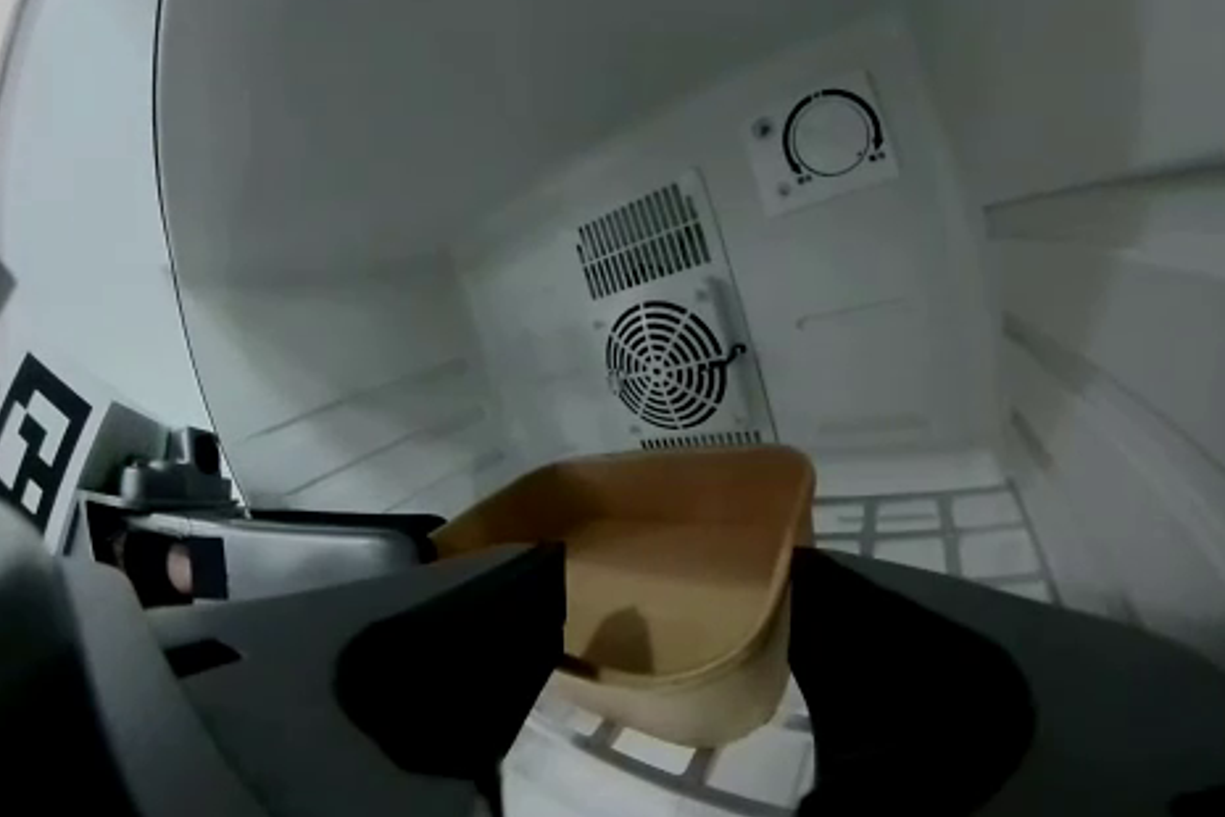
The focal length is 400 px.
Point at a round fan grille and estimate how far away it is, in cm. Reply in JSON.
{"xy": [667, 362], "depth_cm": 22.7}
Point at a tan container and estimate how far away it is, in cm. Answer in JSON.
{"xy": [678, 544], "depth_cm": 14.6}
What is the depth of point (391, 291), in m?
0.263
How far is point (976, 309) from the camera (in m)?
0.152
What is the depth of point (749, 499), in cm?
14.1
